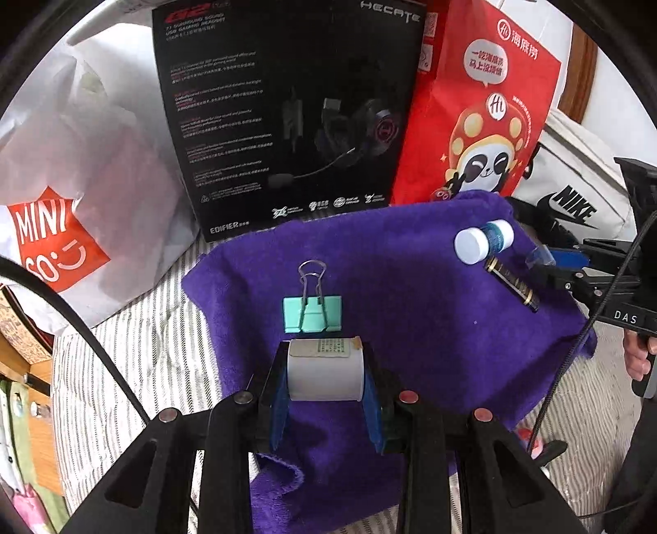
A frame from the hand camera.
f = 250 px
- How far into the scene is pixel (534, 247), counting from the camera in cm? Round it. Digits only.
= 22
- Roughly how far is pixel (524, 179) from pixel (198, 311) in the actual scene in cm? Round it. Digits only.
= 47
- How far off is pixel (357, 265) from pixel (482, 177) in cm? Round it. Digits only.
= 20
